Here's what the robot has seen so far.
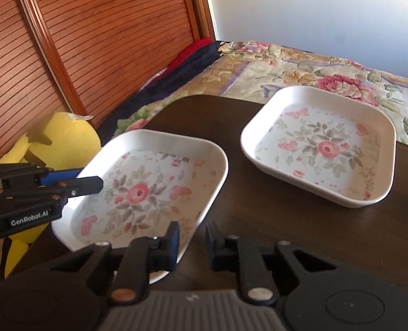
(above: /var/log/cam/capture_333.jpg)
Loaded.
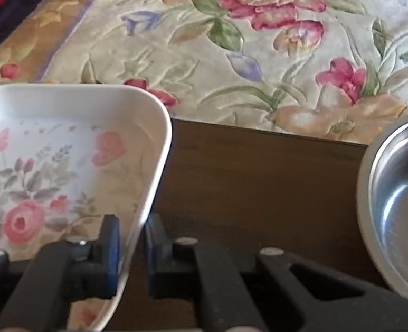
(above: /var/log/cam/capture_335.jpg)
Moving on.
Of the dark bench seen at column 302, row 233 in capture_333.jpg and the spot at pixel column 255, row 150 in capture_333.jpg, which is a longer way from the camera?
the spot at pixel column 255, row 150 in capture_333.jpg
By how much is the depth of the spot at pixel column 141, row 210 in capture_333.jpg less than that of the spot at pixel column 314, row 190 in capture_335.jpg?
4.2 cm
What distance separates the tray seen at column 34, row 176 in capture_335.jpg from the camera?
17.3 cm
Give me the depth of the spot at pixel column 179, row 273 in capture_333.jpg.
15.6 cm
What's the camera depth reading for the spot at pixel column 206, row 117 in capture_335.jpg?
65.8 cm
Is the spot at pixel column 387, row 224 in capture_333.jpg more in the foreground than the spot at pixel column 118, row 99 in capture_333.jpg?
yes
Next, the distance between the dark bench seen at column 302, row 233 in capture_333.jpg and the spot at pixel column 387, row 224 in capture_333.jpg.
7.9 cm
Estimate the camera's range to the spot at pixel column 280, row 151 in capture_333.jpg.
21.7 cm
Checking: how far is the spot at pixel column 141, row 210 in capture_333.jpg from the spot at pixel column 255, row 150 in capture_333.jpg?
11.9 cm
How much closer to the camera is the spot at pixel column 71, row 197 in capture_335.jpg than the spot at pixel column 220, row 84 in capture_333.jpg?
65.7 cm
